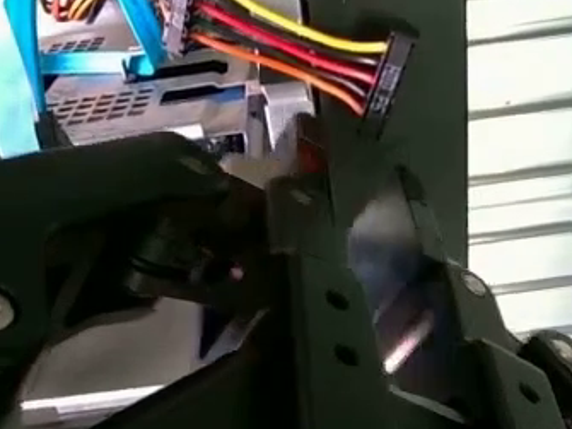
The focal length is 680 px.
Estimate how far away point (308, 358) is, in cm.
8.1
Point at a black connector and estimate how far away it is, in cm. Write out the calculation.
Position in the image: (402, 43)
Edges: (367, 133), (404, 33)
Size in the image = √((404 − 367)² + (133 − 33)²) = 107 px
Real size ≈ 2.2 cm
Distance = focal length × real size ÷ size in the image = 680 × 2.2 ÷ 107 = 14.0 cm
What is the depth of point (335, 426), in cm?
7.2
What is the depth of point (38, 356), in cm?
7.0
